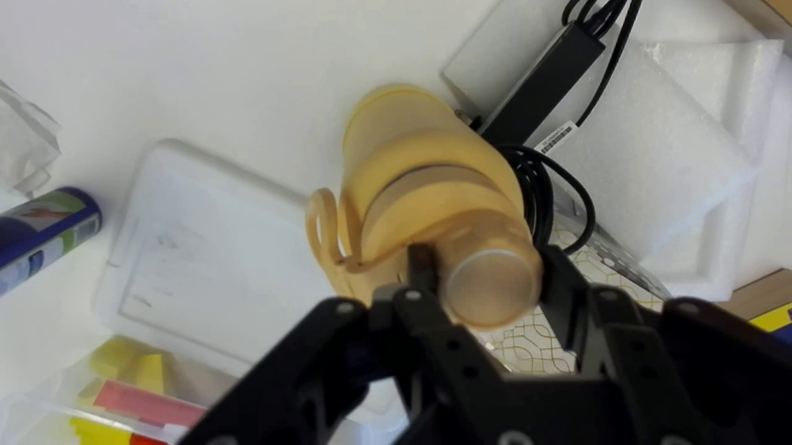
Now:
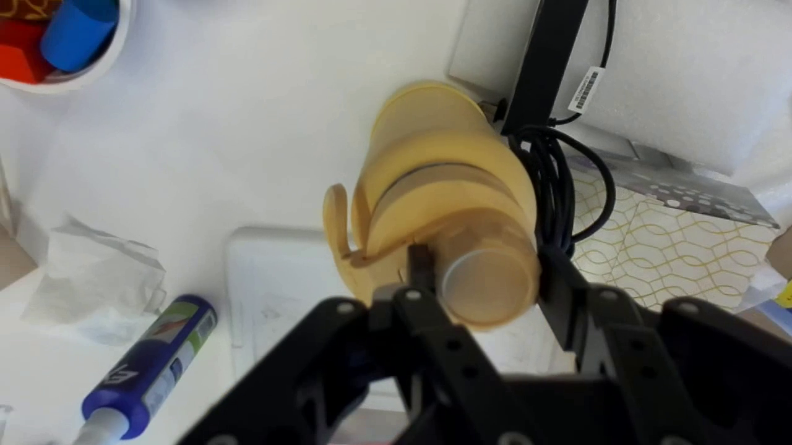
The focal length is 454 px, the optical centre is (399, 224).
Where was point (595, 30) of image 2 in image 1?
[584, 92]
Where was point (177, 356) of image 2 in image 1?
[41, 248]
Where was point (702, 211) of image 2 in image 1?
[629, 277]
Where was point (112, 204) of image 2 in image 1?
[26, 53]
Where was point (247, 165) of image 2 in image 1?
[207, 76]
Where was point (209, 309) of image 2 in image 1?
[96, 212]
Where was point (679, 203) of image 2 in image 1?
[614, 263]
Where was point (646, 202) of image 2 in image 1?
[587, 253]
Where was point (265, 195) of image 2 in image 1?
[213, 115]
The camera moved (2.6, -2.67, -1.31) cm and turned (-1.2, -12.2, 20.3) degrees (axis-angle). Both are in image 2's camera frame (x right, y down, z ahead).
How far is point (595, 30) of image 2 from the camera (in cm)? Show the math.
Same point in image 1: (584, 92)
Lens distortion: small
Corrected for the turn = (584, 92) rotated by (1.2, 12.2, -20.3) degrees = (640, -14)
Disparity in x = 640 − 595 = 45 px
Pixels from centre = 640 − 399 = 241 px
Depth = (focal length × move right − pixels from centre × move ahead) ÷ disparity = (454 × 2.6 − 241 × (-1.31)) ÷ 45 = (1180.4 − (-315.71)) ÷ 45 = 1496.11 ÷ 45 = 33.2 cm
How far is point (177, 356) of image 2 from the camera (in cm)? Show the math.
Same point in image 1: (41, 248)
Lens distortion: small
Corrected for the turn = (41, 248) rotated by (1.2, 12.2, -20.3) degrees = (200, 328)
Disparity in y = 328 − 356 = -28 px
Pixels from centre = 328 − 224 = 104 px
Depth = (focal length × move down − pixels from centre × move ahead) ÷ disparity = (454 × (-2.67) − 104 × (-1.31)) ÷ (-28) = (-1212.18 − (-136.24)) ÷ (-28) = -1075.94 ÷ (-28) = 38.4 cm
